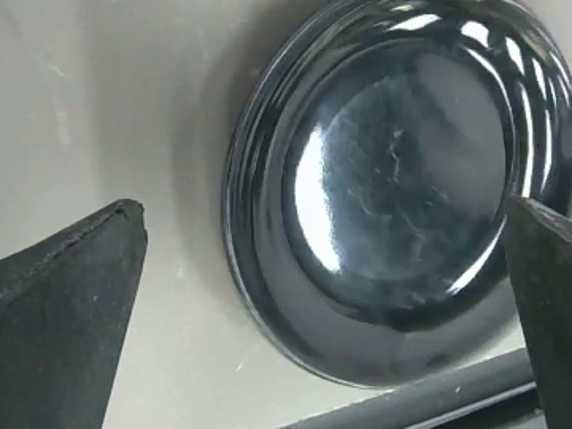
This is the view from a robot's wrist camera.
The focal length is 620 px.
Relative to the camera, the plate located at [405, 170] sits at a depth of 9.2 inches.
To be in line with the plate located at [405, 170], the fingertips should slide 1.2 inches to the right.
